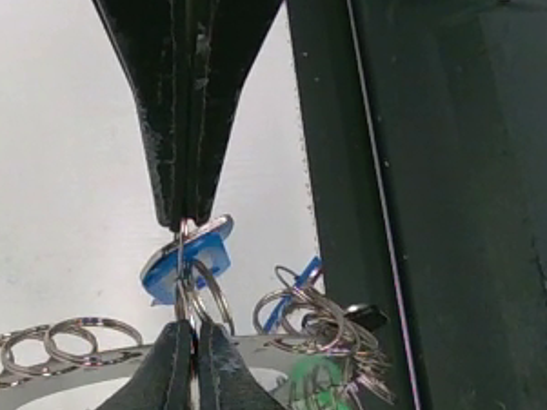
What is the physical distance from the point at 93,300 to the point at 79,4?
169 millimetres

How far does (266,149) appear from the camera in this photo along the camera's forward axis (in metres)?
0.36

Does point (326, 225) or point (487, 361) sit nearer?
point (487, 361)

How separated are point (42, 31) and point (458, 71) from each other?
219 mm

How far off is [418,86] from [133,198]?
15.5 centimetres

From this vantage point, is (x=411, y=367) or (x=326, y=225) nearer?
(x=411, y=367)

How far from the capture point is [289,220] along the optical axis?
0.34m

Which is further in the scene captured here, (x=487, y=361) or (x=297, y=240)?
(x=297, y=240)

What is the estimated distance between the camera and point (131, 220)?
1.109 ft

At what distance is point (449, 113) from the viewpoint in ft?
1.21

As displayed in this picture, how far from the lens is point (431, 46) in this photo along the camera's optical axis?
38.4cm

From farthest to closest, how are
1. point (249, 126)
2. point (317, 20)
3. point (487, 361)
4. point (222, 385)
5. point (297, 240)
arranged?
1. point (317, 20)
2. point (249, 126)
3. point (297, 240)
4. point (487, 361)
5. point (222, 385)

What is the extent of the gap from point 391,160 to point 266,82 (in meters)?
0.08

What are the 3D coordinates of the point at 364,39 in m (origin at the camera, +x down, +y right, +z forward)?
(-0.087, 0.047, 0.387)

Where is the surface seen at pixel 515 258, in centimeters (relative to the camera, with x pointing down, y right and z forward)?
(2.5, 11.0, 33.8)

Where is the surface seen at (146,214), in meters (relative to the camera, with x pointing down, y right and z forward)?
(0.005, -0.061, 0.340)

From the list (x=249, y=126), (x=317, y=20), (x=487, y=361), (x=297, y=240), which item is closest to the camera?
(x=487, y=361)

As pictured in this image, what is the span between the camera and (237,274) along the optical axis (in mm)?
331

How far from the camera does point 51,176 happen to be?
0.34 metres

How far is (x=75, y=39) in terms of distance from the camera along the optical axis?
0.38 metres

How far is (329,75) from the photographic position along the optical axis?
1.262 feet

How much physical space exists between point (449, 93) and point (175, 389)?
30.0cm

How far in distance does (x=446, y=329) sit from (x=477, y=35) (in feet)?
0.52
